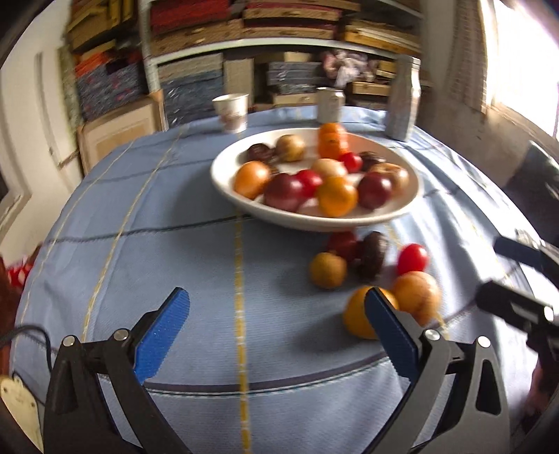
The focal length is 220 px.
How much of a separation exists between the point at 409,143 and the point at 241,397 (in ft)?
1.816

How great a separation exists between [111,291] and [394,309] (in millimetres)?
234

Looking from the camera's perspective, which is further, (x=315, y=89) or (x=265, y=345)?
(x=315, y=89)

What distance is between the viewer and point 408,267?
15.4 cm

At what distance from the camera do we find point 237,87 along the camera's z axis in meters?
1.082

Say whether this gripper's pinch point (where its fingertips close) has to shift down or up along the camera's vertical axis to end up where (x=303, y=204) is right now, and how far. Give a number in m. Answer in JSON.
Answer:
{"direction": "up", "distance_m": 0.059}

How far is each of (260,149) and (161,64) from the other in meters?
1.221

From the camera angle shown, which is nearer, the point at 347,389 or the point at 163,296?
the point at 347,389

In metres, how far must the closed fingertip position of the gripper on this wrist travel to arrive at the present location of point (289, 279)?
0.044

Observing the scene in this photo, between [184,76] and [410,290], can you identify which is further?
[184,76]

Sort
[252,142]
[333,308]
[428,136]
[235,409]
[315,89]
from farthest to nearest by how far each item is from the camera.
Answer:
[315,89]
[428,136]
[252,142]
[333,308]
[235,409]

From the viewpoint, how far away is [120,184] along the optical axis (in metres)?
0.309

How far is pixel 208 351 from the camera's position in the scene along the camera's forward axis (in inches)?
5.12

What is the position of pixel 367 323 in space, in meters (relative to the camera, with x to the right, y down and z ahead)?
(0.057, 0.059, 0.118)

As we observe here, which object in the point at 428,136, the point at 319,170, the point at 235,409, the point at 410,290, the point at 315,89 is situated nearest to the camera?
the point at 235,409

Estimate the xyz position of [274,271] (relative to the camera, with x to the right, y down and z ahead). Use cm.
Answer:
(-0.1, 3.5, 17.9)

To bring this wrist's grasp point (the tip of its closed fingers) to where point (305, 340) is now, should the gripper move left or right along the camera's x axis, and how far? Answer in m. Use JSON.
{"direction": "right", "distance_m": 0.021}

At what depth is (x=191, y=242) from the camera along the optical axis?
20.6cm

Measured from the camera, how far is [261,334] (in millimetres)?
140

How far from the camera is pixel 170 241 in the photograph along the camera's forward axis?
0.683 feet

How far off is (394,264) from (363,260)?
0.052 metres

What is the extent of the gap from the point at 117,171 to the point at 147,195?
0.181 m

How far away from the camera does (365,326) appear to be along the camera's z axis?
0.118 metres

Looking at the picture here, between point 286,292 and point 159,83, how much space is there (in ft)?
4.581

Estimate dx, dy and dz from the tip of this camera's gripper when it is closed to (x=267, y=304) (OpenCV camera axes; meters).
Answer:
(-0.007, 0.022, 0.027)

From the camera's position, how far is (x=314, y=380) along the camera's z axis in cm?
11.4

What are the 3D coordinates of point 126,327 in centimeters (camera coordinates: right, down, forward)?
(-12.8, 8.3, 13.7)
